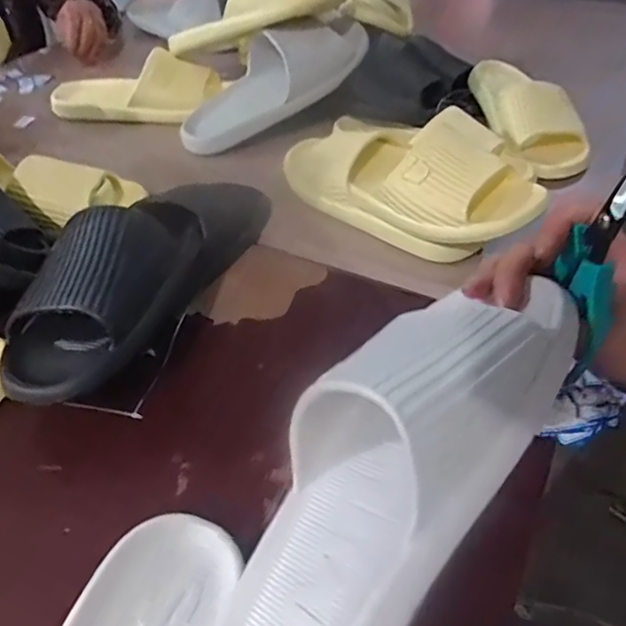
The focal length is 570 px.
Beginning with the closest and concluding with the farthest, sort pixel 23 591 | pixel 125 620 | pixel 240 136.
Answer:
pixel 125 620 < pixel 23 591 < pixel 240 136

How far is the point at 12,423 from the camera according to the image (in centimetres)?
41.3

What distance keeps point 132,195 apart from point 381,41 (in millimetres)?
382

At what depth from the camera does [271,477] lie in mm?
388

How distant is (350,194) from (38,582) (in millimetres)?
409

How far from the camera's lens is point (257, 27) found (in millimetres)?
682

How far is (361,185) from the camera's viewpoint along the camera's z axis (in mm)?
563

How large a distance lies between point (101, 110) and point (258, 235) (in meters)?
0.35

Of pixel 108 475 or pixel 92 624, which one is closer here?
pixel 92 624

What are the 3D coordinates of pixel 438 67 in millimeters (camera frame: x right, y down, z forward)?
(172, -336, 787)

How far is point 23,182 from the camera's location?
1.801 ft

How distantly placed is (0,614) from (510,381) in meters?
0.31

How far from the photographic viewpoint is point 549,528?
3.722ft

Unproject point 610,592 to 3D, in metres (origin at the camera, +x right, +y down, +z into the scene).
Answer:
(0.563, 0.529, 1.087)

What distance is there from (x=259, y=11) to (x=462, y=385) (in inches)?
22.33

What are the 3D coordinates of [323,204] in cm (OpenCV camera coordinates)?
(1.0, -11.1, 58.6)

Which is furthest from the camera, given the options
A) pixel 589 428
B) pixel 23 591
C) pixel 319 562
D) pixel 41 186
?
pixel 41 186

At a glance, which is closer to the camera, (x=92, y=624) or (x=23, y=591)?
(x=92, y=624)

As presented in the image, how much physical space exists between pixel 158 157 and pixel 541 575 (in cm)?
104.2

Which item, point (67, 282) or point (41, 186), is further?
point (41, 186)

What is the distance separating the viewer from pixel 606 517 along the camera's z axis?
1108 mm

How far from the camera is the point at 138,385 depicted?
1.467 feet
